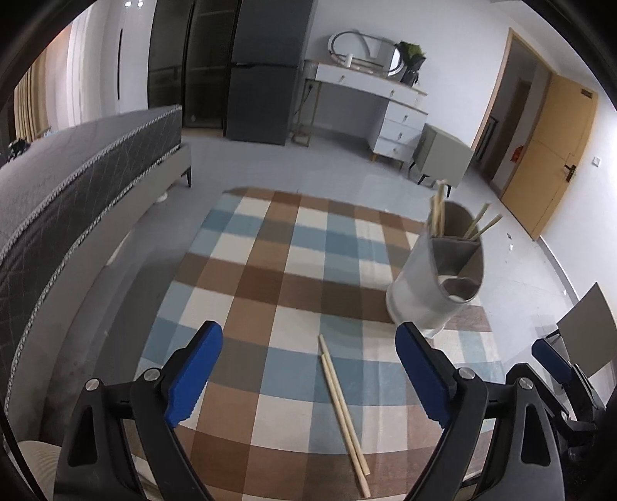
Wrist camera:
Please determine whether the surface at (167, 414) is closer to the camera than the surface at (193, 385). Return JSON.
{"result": true}
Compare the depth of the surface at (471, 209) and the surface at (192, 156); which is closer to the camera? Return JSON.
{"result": "surface at (192, 156)"}
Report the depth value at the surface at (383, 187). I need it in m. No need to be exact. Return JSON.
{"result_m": 1.5}
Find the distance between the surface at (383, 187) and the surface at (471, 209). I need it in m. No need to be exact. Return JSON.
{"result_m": 0.9}
